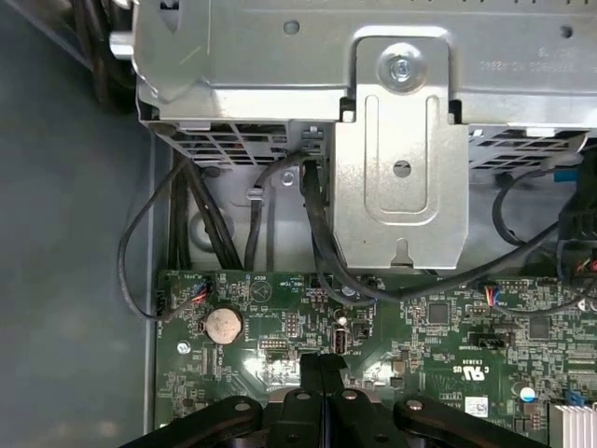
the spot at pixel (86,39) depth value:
12.5cm.
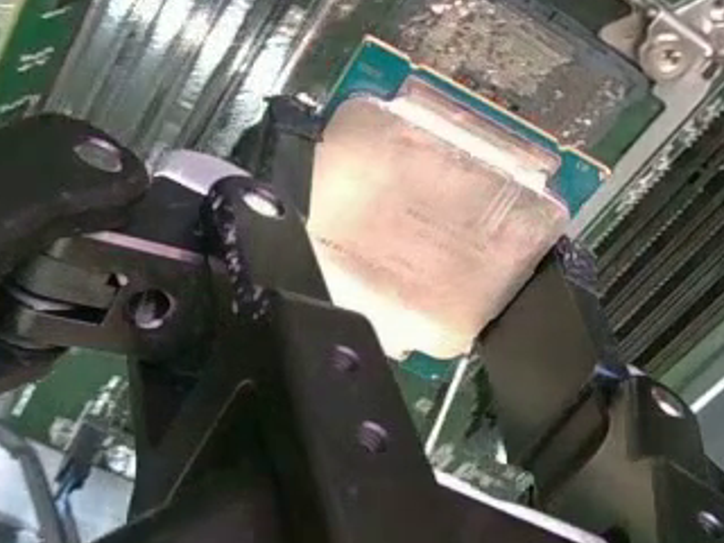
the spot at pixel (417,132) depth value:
14.0cm.
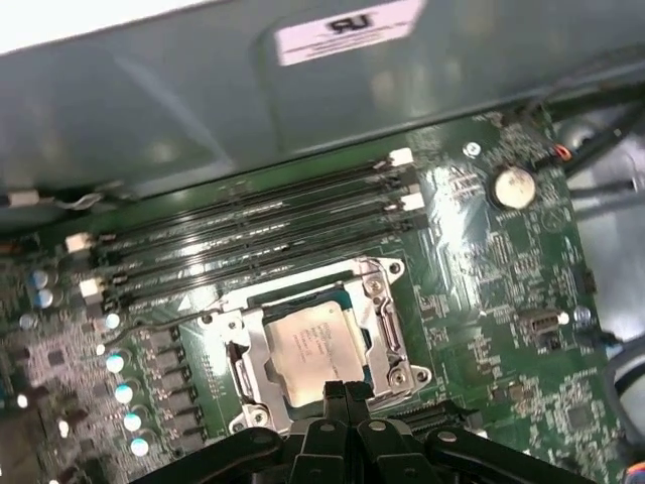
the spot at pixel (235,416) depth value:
19.4cm.
